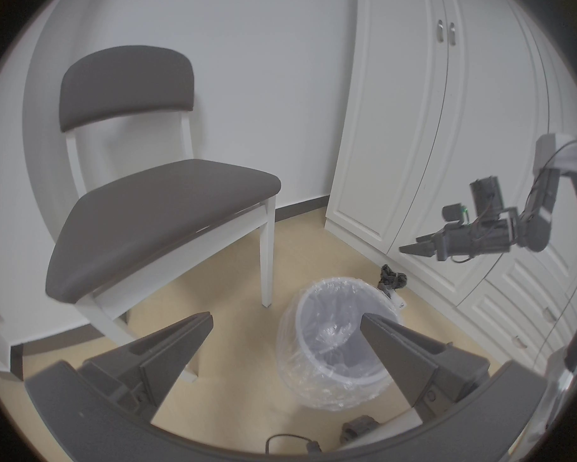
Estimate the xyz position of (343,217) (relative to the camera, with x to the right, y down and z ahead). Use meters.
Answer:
(0.291, -0.071, 0.845)

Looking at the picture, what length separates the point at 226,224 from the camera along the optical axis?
24.7 centimetres

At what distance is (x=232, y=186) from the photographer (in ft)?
0.807

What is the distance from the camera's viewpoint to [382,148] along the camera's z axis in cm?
57.1

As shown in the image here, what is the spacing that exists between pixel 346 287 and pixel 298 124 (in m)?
0.795

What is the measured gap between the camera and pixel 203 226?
186 mm

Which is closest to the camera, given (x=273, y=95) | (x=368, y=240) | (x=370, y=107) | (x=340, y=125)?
(x=370, y=107)

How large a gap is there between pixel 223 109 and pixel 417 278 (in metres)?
1.068

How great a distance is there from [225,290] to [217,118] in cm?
66.4

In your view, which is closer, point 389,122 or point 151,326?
point 151,326

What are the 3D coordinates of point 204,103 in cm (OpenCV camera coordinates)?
(-30.4, -46.7, 46.4)

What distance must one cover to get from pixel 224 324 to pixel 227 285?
0.162 meters

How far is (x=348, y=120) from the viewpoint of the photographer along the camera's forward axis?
2.086 ft

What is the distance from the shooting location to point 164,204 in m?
0.182

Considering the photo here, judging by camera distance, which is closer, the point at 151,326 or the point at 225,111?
the point at 151,326

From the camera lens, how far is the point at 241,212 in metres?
0.278

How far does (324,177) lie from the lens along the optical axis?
43.38 inches

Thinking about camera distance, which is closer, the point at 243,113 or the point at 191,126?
the point at 191,126

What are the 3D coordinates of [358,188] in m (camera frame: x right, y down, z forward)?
(0.328, -0.199, 0.727)

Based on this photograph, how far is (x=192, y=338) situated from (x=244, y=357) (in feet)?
1.475

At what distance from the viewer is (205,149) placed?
1.845ft

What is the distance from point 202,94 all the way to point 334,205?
0.785 metres

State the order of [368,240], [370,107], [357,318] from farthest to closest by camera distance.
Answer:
[368,240], [370,107], [357,318]
